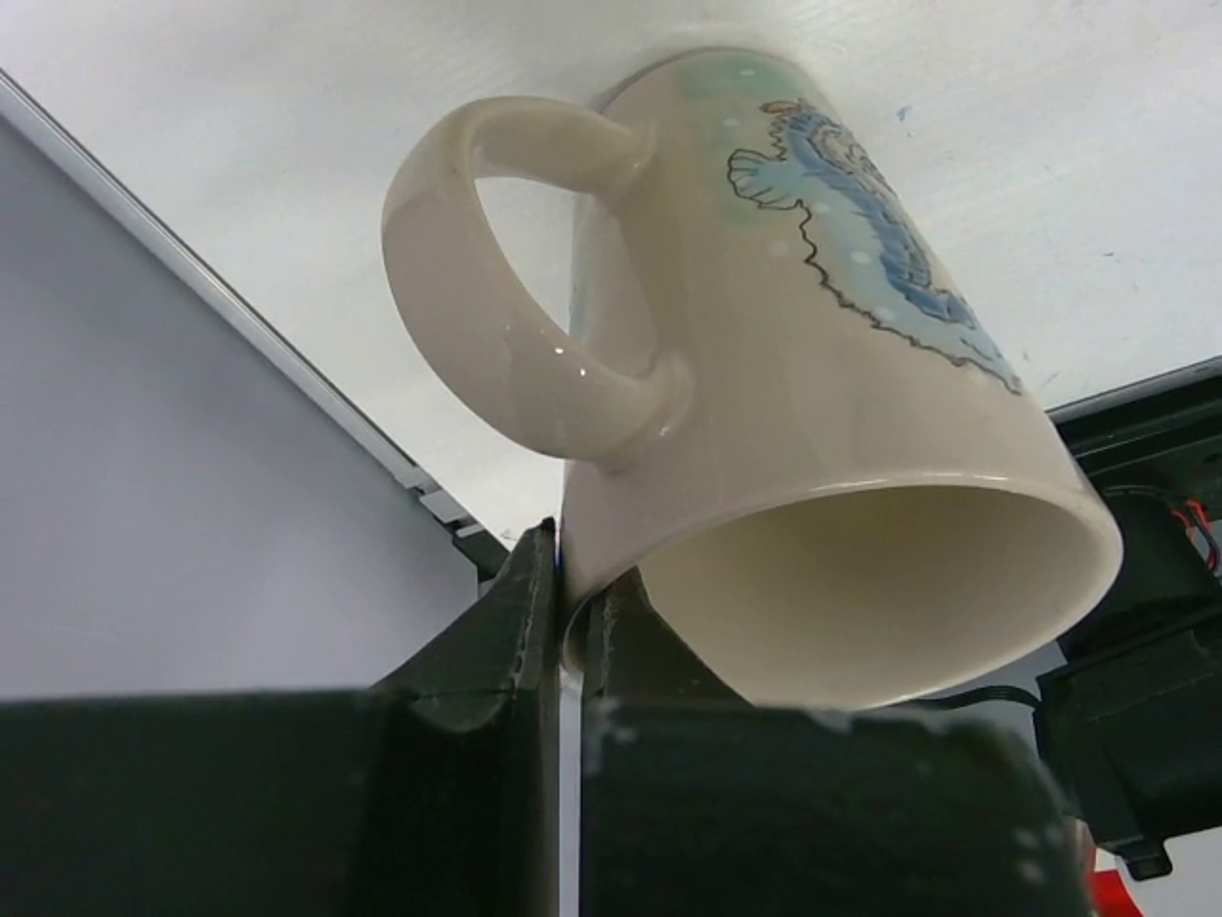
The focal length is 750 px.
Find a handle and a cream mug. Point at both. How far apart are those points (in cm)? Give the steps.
Handle: pixel (478, 325), depth ~ 9.8 cm
Cream mug: pixel (795, 430), depth ~ 10.0 cm
Gap across the image ~ 4.4 cm
Depth gap = 10.0 - 9.8 = 0.2 cm
Distance = sqrt(gap across the image**2 + depth gap**2) = sqrt(4.4**2 + 0.2**2) = 4.4 cm
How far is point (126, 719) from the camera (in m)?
0.033
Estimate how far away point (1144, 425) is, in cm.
29.8
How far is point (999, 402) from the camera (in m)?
0.105
